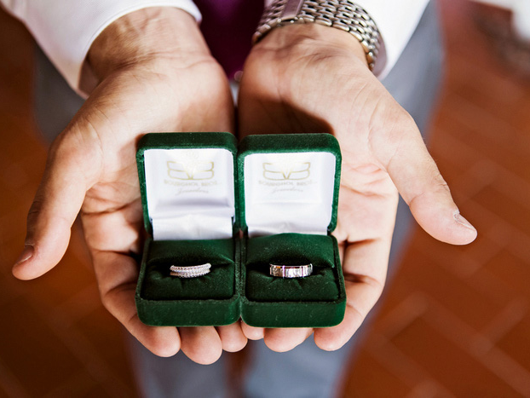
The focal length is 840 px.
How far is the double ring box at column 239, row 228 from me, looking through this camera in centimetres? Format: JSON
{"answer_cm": 43.9}
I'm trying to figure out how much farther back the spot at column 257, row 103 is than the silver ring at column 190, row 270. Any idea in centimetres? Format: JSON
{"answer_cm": 6.4}
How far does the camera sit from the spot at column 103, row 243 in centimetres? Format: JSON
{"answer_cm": 42.6}
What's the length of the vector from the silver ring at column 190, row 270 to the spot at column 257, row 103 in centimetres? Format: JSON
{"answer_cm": 11.3}
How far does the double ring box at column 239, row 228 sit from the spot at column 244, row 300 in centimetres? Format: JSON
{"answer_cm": 5.6}
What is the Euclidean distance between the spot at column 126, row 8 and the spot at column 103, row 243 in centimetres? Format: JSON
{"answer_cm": 12.7}
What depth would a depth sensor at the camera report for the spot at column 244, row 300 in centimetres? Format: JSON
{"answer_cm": 39.3}
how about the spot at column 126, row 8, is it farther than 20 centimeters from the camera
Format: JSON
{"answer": true}
